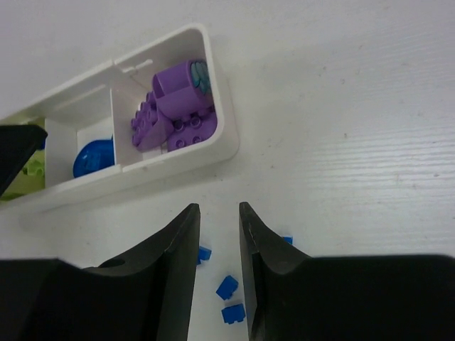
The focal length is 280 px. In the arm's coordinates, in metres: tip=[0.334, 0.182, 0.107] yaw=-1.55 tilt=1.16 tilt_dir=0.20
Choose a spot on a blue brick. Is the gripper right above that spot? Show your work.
Blue brick: pixel (229, 284)
Going straight down, the gripper lands at: (263, 220)
Error right in the picture ≈ -0.028 m
Error up in the picture ≈ -0.048 m
Picture right, in the arm's axes = (cos(yaw), sin(yaw)) = (cos(-1.55), sin(-1.55)) = (0.021, -1.000)
Picture up, in the arm's axes = (-sin(yaw), cos(yaw)) = (1.000, 0.021)
Move = error right * picture right + error up * picture up = -0.028 * (0.021, -1.000) + (-0.048) * (1.000, 0.021) = (-0.049, 0.027) m
New position = tip + move = (0.334, 0.182) + (-0.049, 0.027) = (0.285, 0.209) m
Distance to move = sqrt((-0.049)^2 + 0.027^2) = 0.056 m
Lined up (within 0.02 m)? 0.056 >= 0.02, so no
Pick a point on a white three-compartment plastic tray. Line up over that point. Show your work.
White three-compartment plastic tray: pixel (94, 106)
Going straight down, the gripper lands at: (263, 220)
Error right in the picture ≈ -0.157 m
Error up in the picture ≈ 0.114 m
Picture right, in the arm's axes = (cos(yaw), sin(yaw)) = (cos(-1.55), sin(-1.55)) = (0.021, -1.000)
Picture up, in the arm's axes = (-sin(yaw), cos(yaw)) = (1.000, 0.021)
Move = error right * picture right + error up * picture up = -0.157 * (0.021, -1.000) + 0.114 * (1.000, 0.021) = (0.111, 0.159) m
New position = tip + move = (0.334, 0.182) + (0.111, 0.159) = (0.445, 0.341) m
Distance to move = sqrt(0.111^2 + 0.159^2) = 0.194 m
Lined up before moving (within 0.02 m)? 0.194 >= 0.02, so no
